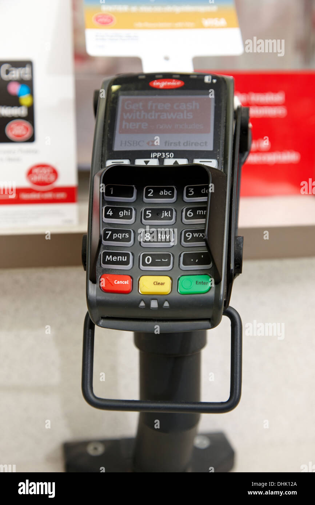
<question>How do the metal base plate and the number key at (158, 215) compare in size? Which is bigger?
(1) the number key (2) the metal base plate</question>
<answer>(2)</answer>
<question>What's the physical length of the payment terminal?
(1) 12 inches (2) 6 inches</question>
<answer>(2)</answer>
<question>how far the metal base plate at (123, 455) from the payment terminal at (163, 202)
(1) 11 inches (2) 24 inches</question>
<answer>(1)</answer>
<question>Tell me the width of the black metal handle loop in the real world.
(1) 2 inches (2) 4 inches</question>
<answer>(2)</answer>
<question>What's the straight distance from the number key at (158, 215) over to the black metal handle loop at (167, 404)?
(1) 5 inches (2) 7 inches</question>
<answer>(1)</answer>
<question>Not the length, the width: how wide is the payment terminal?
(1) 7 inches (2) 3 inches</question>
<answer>(2)</answer>
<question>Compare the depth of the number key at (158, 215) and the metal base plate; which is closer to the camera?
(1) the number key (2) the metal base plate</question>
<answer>(1)</answer>
